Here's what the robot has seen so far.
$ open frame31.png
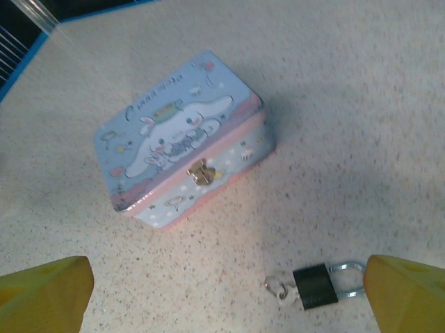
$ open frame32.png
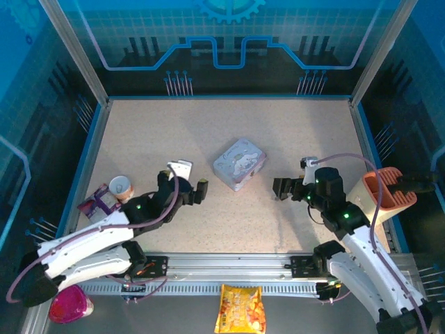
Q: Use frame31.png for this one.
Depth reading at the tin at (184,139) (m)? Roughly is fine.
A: 0.26 metres
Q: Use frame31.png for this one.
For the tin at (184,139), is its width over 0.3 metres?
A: nope
